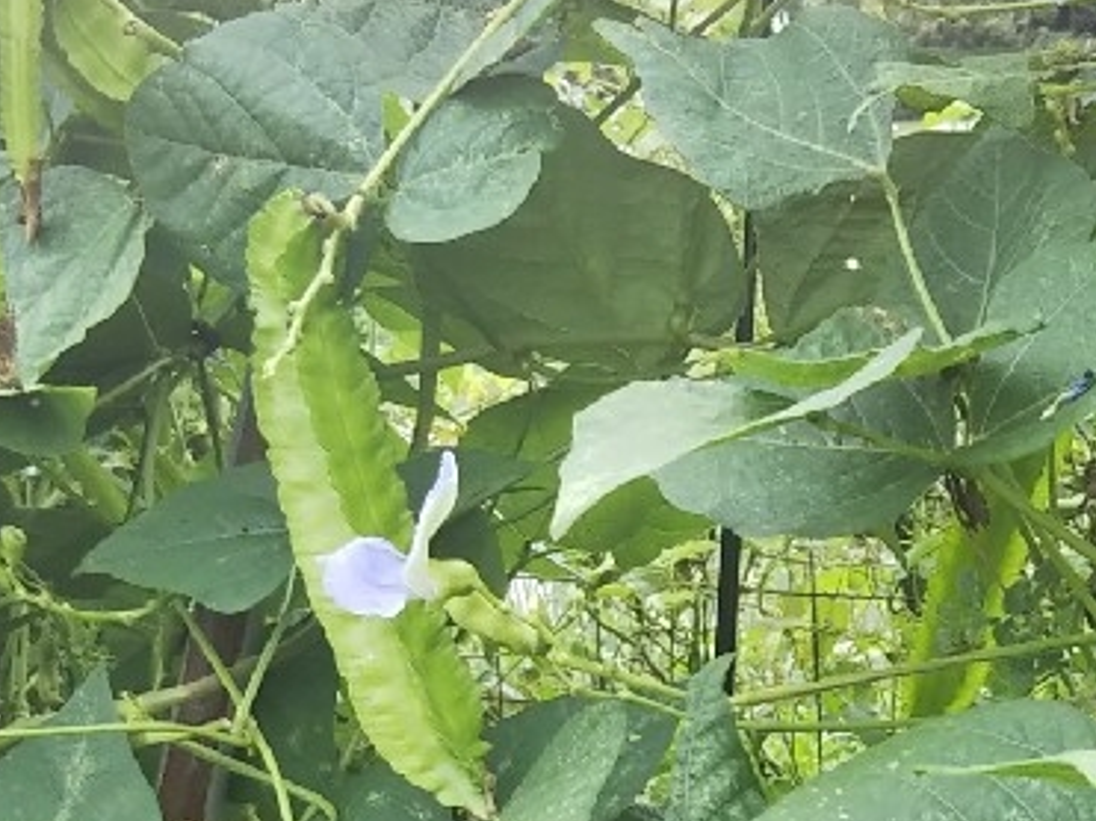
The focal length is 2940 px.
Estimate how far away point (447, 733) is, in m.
0.749
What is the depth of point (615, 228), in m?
0.848
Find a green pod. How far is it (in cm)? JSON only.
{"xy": [353, 506], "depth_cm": 75.1}
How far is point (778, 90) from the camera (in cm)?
76.2
